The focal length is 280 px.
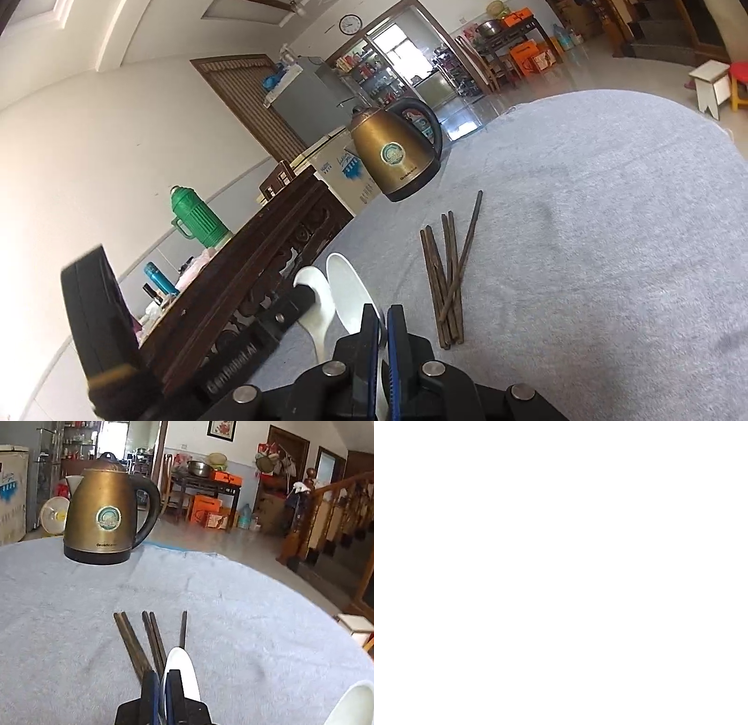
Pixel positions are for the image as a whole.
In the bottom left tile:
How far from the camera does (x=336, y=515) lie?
10.032 feet

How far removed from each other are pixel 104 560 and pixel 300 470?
5459 millimetres

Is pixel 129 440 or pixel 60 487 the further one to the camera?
pixel 129 440

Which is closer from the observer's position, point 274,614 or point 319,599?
point 274,614

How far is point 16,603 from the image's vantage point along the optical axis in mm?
365

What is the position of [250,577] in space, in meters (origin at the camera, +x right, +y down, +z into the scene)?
(0.153, 0.010, 0.667)

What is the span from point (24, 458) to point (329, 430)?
5.489 m

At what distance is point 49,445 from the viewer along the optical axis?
2.670 m

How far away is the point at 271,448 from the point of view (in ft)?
15.306

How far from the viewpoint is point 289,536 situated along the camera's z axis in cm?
323.0

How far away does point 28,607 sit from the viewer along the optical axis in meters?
0.362

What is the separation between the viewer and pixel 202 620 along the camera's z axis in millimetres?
432

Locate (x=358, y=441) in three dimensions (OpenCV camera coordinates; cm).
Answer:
(353.3, -275.0, 448.8)

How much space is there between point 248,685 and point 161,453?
4596 mm

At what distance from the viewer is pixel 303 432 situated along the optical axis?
468.0 centimetres

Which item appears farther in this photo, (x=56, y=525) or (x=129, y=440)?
(x=129, y=440)

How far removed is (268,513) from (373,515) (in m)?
1.990

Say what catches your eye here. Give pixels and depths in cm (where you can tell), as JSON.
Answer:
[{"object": "white spoon", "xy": [184, 666]}, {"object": "brass electric kettle", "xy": [106, 516], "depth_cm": 53.7}]
